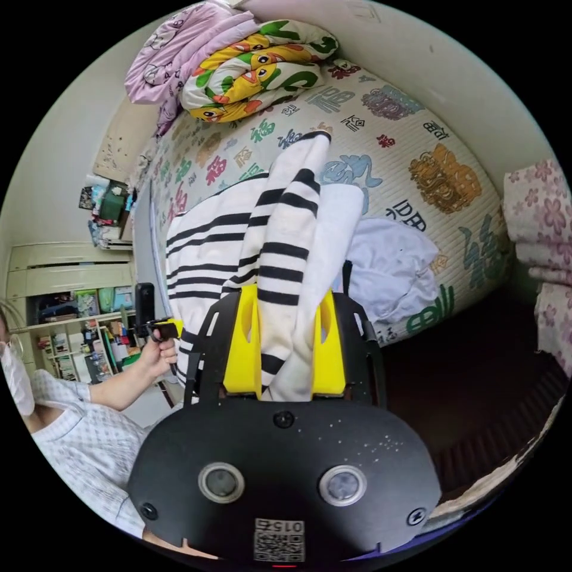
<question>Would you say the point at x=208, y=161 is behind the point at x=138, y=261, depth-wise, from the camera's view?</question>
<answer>no</answer>
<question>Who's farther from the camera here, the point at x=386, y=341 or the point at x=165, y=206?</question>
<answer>The point at x=165, y=206 sits farther back.</answer>
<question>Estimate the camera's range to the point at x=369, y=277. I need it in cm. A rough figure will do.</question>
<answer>Roughly 33 cm.</answer>
